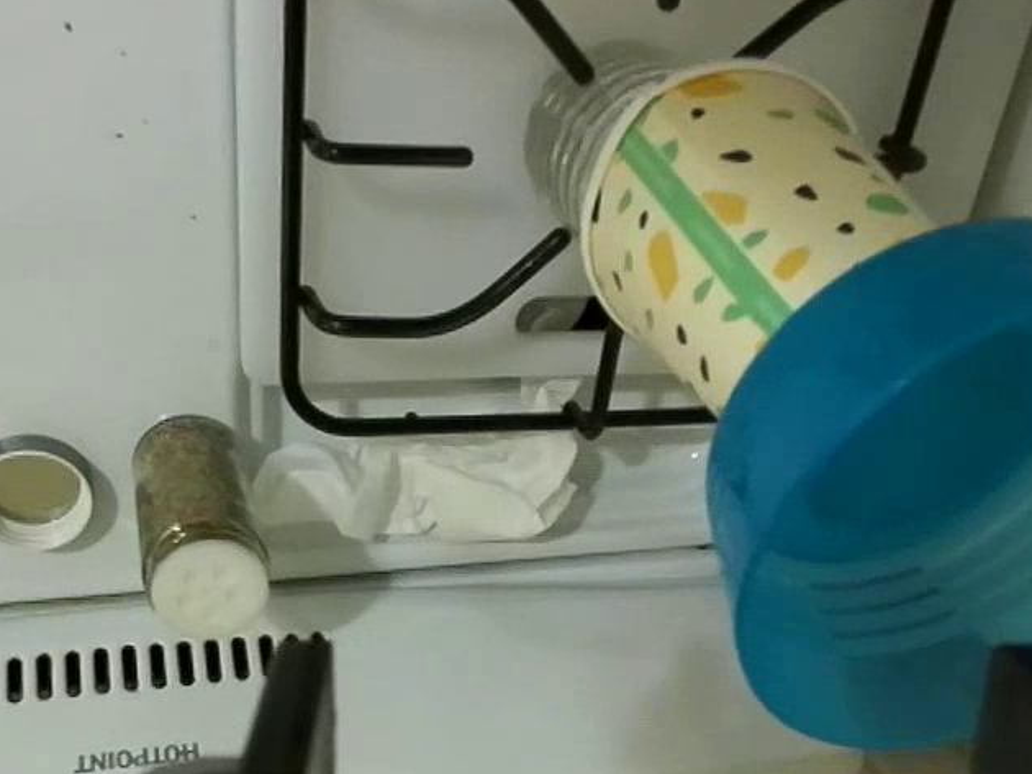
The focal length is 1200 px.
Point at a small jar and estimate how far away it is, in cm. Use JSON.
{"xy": [200, 546], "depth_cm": 39.3}
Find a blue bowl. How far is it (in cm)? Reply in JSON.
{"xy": [1016, 437], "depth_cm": 28.7}
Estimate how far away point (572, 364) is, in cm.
48.5
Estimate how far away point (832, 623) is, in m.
0.283
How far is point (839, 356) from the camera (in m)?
0.225
